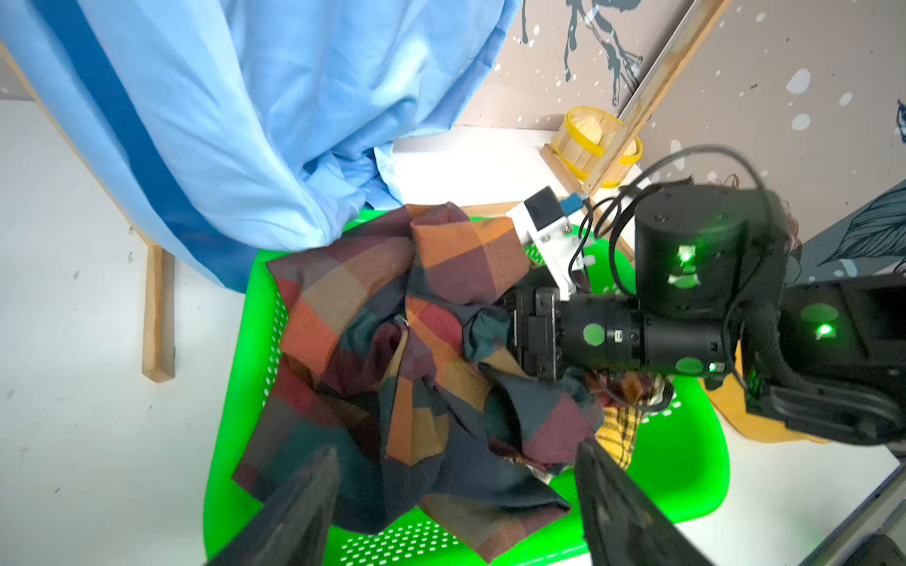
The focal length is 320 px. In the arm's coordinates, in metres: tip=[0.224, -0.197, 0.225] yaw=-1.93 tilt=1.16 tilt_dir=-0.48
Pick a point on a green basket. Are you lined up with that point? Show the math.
Green basket: pixel (235, 373)
Where the gripper would land if it went straight down: (397, 498)
Offset right in the picture: about -0.108 m
Offset up in the picture: about 0.061 m
Picture right, in the arm's axes = (cos(yaw), sin(yaw)) = (cos(-1.93), sin(-1.93)) = (-0.352, -0.936)
Picture up, in the arm's axes = (-sin(yaw), cos(yaw)) = (0.936, -0.352)
Move = offset right * picture right + offset up * picture up = -0.108 * (-0.352, -0.936) + 0.061 * (0.936, -0.352) = (0.095, 0.080) m
New position = tip + move = (0.224, -0.197) + (0.095, 0.080) = (0.319, -0.117) m
Length of the move = sqrt(0.095^2 + 0.080^2) = 0.124 m
Lined up (within 0.02 m)? 0.124 >= 0.02, so no
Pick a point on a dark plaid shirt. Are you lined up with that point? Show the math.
Dark plaid shirt: pixel (392, 343)
Where the gripper would land if it went straight down: (397, 498)
Offset right in the picture: about -0.013 m
Offset up in the picture: about 0.088 m
Picture right, in the arm's axes = (cos(yaw), sin(yaw)) = (cos(-1.93), sin(-1.93)) = (-0.352, -0.936)
Picture up, in the arm's axes = (-sin(yaw), cos(yaw)) = (0.936, -0.352)
Move = offset right * picture right + offset up * picture up = -0.013 * (-0.352, -0.936) + 0.088 * (0.936, -0.352) = (0.087, -0.019) m
New position = tip + move = (0.224, -0.197) + (0.087, -0.019) = (0.311, -0.216) m
Length of the move = sqrt(0.087^2 + (-0.019)^2) = 0.089 m
Lined up (within 0.02 m)? 0.089 >= 0.02, so no
